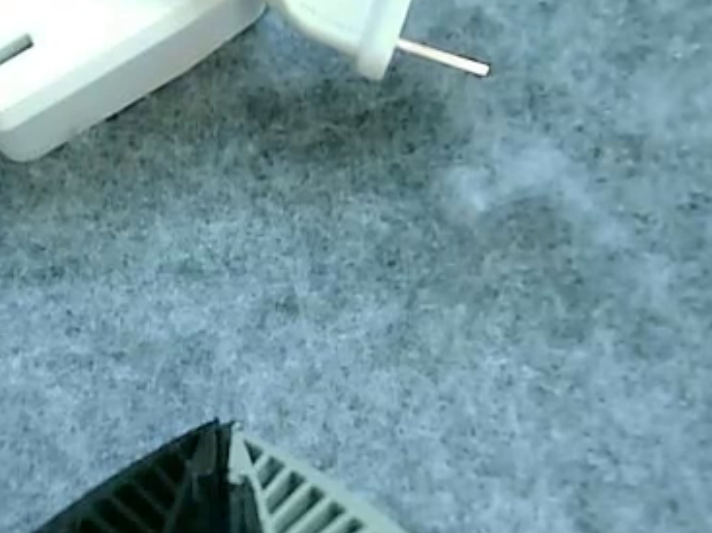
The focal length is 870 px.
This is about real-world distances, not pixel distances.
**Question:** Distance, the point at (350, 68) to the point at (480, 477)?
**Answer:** 6.5 cm

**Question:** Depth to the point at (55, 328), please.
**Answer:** 12.8 cm

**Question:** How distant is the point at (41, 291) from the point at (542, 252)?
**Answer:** 7.6 cm

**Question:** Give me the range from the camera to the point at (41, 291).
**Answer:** 12.9 cm

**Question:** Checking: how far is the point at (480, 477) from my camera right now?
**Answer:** 13.0 cm

